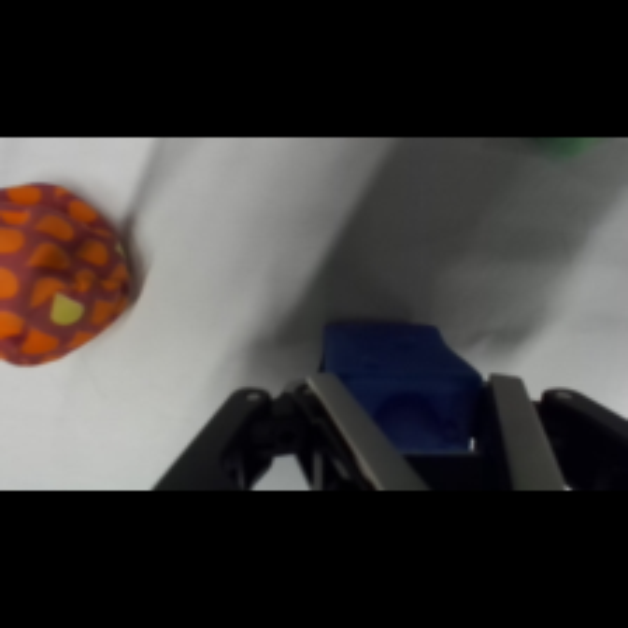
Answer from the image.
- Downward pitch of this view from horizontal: 72 deg
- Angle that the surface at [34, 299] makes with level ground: 24 deg
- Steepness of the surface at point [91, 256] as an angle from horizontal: 76 deg
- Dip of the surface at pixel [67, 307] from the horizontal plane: 49 deg
